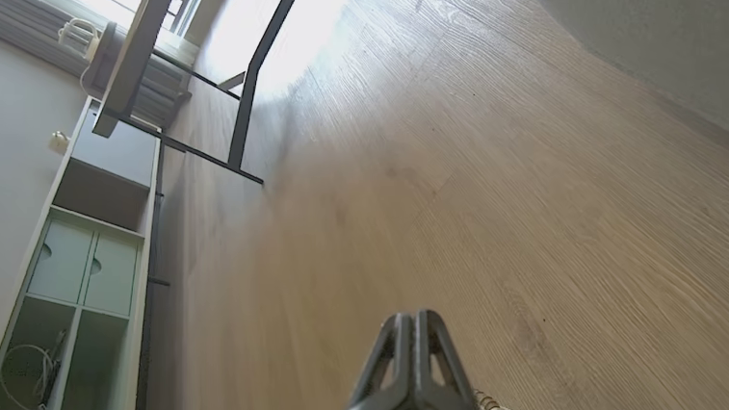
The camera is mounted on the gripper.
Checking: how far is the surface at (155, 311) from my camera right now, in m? 2.053 m
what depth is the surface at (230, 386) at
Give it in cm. 119.6 cm
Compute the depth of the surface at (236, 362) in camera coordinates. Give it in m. 1.215 m
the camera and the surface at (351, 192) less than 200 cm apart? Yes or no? yes
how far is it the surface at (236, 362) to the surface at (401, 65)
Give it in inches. 32.6 in
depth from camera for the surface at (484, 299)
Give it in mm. 620 mm
